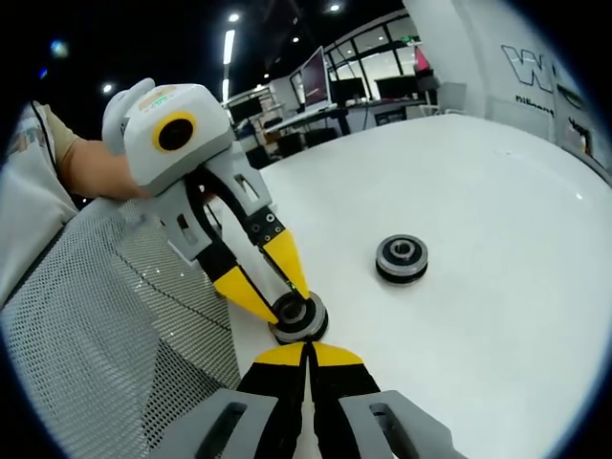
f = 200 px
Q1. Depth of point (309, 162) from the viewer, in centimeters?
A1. approximately 46.3 centimeters

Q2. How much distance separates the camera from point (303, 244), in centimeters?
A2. approximately 22.1 centimeters

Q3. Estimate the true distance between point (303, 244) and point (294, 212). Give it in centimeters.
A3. approximately 7.8 centimeters

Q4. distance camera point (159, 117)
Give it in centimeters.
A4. approximately 6.9 centimeters

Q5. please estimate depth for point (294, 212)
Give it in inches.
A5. approximately 11.2 inches

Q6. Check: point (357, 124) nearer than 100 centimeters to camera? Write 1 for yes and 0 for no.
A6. 0

